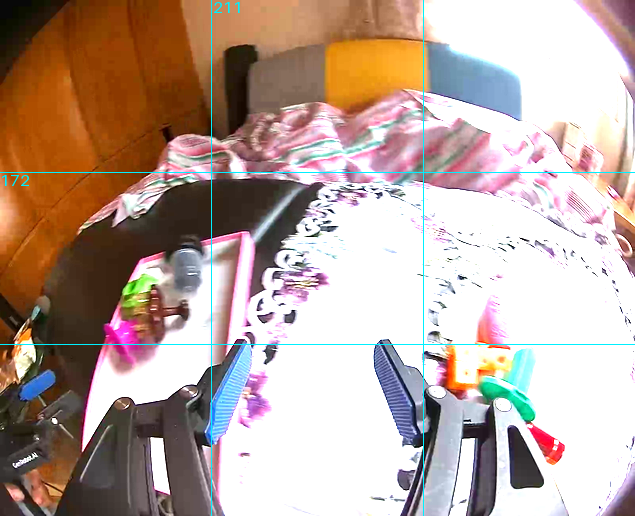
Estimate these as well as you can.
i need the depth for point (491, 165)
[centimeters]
About 36.5 cm
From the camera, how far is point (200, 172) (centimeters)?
About 60.4 cm
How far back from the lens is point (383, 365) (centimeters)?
About 10.1 cm
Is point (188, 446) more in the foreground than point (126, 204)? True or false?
True
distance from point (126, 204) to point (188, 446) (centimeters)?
About 71.7 cm
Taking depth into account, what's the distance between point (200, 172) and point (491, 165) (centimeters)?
About 73.8 cm
